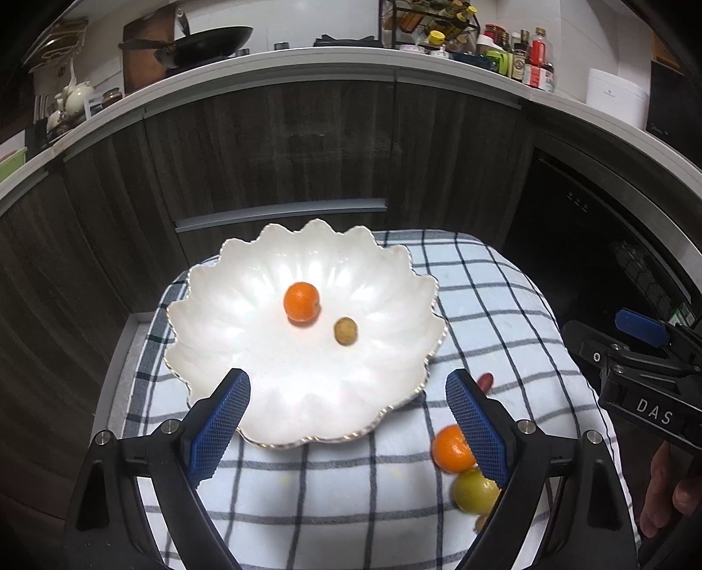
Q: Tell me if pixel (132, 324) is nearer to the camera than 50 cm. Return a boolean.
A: False
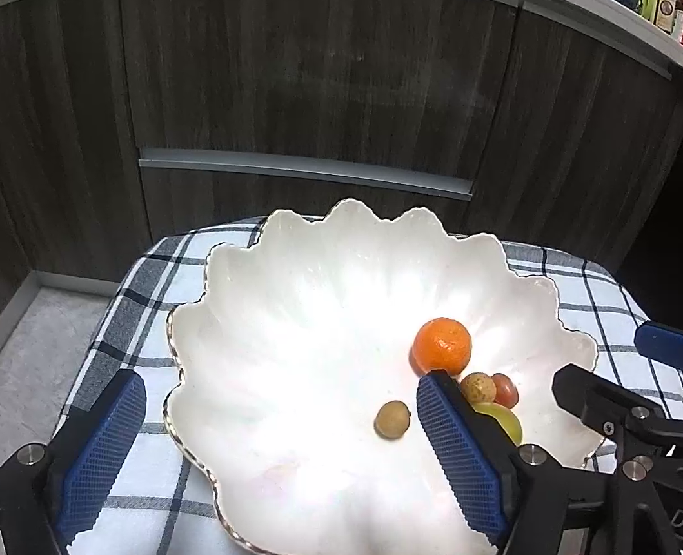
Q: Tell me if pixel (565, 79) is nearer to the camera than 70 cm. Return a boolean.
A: True
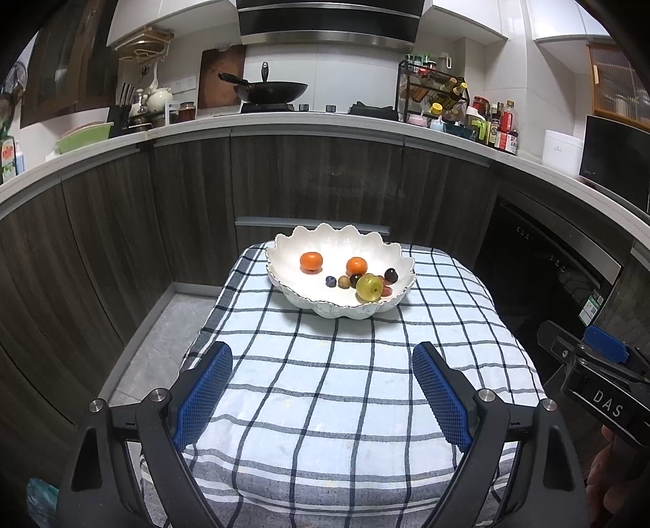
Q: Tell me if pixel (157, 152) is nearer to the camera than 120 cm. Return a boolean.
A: True
